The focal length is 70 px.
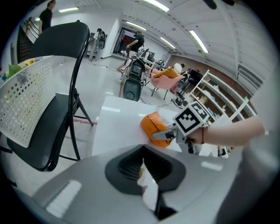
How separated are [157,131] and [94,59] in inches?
152.81

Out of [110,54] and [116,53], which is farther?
[116,53]

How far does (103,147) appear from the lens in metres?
0.18

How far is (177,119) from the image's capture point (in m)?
0.17

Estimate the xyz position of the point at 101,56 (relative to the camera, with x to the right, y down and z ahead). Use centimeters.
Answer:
(-204.5, -281.8, 243.8)

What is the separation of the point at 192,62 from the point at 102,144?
217.96 inches

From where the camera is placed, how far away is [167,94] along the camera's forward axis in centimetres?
248.5

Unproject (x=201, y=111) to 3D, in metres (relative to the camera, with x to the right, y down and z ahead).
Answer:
(0.163, -0.002, 0.144)

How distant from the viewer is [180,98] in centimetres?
320.1

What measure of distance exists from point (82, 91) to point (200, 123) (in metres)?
1.30

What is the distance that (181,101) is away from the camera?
218.8cm

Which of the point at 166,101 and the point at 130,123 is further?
the point at 166,101

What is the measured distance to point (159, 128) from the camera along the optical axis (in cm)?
24.8

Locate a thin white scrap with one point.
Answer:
[147,191]

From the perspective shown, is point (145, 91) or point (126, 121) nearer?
point (126, 121)

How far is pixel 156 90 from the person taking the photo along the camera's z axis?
2.13 meters

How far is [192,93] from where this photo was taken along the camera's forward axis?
2.73 metres

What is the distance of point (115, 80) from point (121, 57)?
4.68 m
